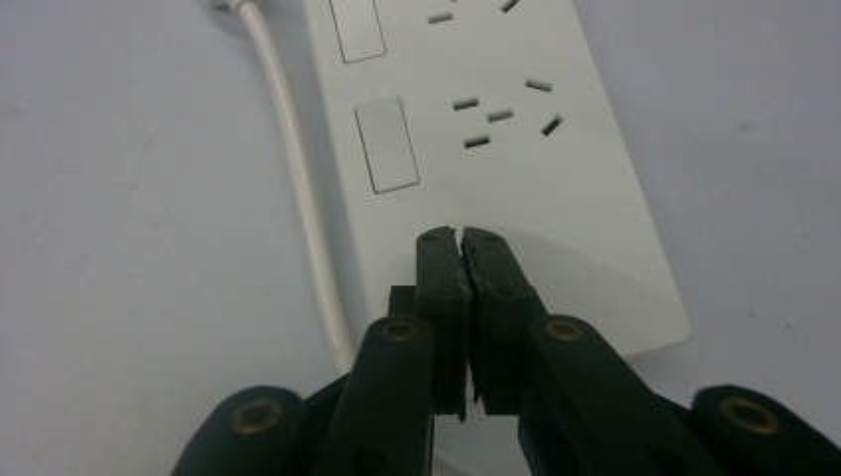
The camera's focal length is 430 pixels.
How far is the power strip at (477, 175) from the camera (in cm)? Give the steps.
True size ≈ 8.4 cm
Endpoints: (343, 195), (628, 154)
Size in pixels = √((628 − 343)² + (195 − 154)²) = 288 px
Depth = focal length × true size ÷ size in pixels = 430 × 8.4 ÷ 288 = 12.5 cm
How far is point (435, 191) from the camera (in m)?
0.124
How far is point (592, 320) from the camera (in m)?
0.115
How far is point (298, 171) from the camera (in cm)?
13.7
